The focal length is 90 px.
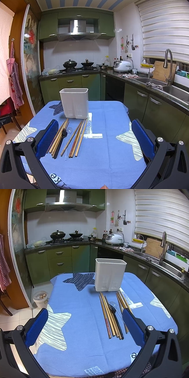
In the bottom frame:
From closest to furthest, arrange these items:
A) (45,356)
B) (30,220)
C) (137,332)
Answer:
1. (137,332)
2. (45,356)
3. (30,220)

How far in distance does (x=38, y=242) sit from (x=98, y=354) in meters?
1.871

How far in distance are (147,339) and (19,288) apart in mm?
1310

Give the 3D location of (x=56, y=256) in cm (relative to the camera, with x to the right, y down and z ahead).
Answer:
(-68.4, -50.5, 148.1)

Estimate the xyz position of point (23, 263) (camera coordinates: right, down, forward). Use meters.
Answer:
(-1.143, -0.345, 1.101)

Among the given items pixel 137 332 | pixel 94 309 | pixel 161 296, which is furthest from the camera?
pixel 161 296

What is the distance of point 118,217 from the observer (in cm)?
149.6

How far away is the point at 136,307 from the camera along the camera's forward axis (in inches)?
14.95

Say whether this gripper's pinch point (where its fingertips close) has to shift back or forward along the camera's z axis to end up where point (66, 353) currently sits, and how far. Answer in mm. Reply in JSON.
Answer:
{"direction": "forward", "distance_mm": 64}

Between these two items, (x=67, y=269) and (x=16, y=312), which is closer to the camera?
(x=16, y=312)

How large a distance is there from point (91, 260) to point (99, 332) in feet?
5.601

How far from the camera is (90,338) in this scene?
0.810ft

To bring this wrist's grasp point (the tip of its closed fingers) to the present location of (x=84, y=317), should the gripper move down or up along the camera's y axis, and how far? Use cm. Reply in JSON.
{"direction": "down", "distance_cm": 9.3}

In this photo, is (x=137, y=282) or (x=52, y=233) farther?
(x=52, y=233)

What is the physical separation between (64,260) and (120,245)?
1.117 metres

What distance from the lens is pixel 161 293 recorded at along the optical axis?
2.380 feet

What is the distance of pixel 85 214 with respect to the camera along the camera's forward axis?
1769 mm

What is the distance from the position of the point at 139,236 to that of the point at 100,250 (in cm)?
83.9

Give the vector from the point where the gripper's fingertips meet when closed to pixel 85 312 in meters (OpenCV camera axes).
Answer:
(-0.018, 0.079, 0.209)

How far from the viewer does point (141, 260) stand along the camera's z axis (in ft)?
2.860

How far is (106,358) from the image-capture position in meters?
0.189

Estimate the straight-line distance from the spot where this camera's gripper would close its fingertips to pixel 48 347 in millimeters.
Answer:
213

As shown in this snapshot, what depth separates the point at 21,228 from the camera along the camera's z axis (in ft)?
3.022

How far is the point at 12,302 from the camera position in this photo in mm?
923

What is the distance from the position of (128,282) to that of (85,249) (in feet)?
4.606

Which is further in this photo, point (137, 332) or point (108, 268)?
point (108, 268)

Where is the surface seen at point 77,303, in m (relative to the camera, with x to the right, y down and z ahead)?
(-0.075, 0.087, 0.378)
